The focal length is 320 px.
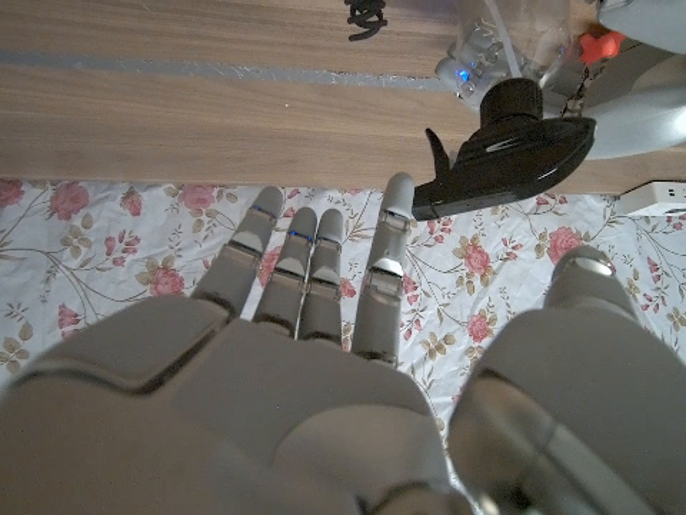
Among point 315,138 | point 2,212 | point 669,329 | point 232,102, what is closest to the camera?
point 232,102

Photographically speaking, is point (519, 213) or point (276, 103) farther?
point (519, 213)

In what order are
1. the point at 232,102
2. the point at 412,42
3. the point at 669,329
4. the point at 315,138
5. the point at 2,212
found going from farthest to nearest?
the point at 669,329
the point at 2,212
the point at 315,138
the point at 232,102
the point at 412,42

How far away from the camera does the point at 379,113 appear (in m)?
0.415

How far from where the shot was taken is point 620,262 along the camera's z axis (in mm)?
675

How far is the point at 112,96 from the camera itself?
0.378 meters

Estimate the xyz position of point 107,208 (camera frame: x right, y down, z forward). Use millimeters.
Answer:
(-405, -78, 569)

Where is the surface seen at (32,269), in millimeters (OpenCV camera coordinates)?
(-499, 19, 531)

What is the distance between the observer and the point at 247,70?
34.7cm

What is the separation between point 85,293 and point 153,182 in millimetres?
203

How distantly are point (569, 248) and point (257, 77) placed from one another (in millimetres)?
668

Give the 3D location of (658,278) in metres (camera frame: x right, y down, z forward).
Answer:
(0.703, 0.043, 0.679)

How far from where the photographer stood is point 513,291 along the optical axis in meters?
0.627

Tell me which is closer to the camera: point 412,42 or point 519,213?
point 412,42

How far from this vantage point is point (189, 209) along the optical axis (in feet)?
1.931

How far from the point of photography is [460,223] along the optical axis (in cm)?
64.2

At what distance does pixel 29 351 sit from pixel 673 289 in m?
1.236

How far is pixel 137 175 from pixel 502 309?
0.697 metres

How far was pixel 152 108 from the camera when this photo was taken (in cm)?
39.7

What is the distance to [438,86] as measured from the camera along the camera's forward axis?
0.374m

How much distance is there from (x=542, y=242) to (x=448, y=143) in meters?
0.336

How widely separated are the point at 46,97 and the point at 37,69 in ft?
0.153
